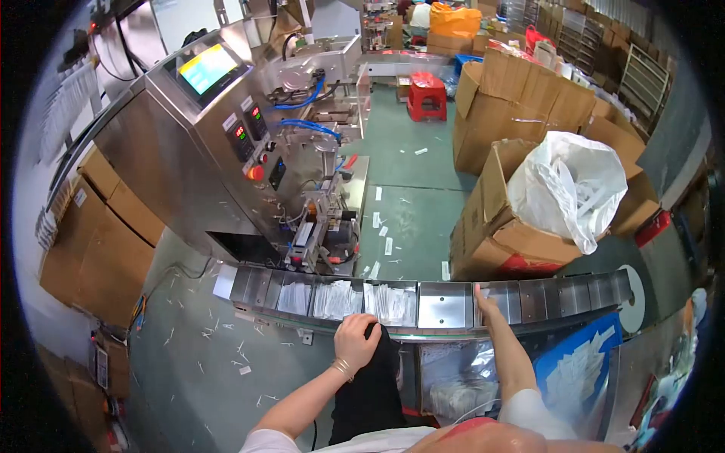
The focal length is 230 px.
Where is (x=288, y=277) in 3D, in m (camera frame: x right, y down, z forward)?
(-0.281, 0.197, 0.761)

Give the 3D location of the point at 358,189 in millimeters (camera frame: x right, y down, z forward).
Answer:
(-52, -151, 1121)

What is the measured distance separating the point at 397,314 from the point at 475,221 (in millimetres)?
406

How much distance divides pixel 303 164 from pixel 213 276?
2.546ft

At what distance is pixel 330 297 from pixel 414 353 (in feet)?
1.263

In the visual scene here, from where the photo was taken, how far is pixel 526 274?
0.648 meters

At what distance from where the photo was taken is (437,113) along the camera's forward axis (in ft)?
5.326

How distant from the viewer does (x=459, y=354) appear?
0.725m

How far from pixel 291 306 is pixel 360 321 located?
0.341 m

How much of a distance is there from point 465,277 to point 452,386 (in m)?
0.421

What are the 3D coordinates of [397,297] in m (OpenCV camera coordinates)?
(0.077, 0.209, 0.609)

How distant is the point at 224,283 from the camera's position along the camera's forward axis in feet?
2.254

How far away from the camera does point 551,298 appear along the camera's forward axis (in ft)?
1.923

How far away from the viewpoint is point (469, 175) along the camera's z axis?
132.8cm

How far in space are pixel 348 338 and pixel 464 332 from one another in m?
0.389

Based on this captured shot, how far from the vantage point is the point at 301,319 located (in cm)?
67.3

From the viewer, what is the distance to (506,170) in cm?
69.1

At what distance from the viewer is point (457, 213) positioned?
1.191 meters
